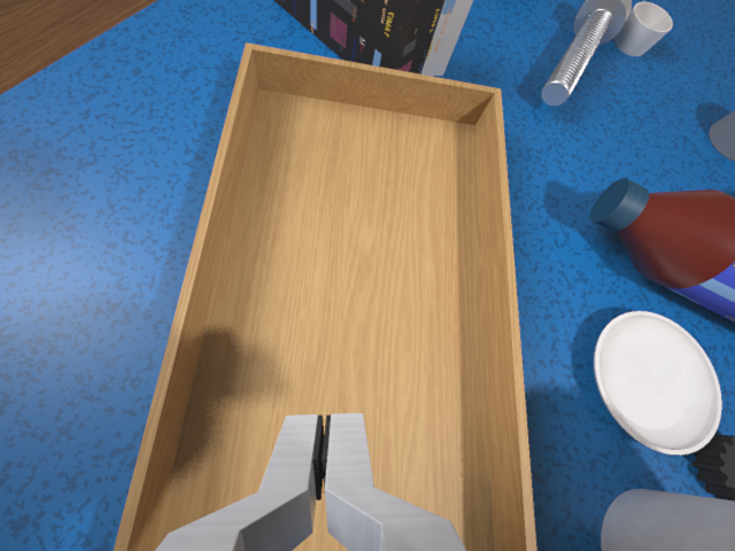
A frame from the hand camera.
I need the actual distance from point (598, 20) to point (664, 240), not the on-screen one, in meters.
0.202 metres

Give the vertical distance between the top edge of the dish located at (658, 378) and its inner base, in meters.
0.009 metres

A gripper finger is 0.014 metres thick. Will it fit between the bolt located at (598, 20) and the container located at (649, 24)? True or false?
false

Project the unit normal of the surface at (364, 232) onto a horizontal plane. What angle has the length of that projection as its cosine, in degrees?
90 deg

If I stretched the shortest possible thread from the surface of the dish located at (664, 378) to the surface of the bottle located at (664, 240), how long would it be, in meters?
0.018 metres

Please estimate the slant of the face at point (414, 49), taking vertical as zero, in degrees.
0 deg

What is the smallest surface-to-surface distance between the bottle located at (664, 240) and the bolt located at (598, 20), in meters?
0.079 metres

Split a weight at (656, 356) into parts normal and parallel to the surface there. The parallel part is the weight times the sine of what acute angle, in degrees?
0 deg

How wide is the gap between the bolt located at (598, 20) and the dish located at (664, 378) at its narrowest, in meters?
0.158 metres

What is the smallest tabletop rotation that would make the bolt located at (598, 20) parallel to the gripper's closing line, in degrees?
55 deg

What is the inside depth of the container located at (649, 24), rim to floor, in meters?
0.020 metres

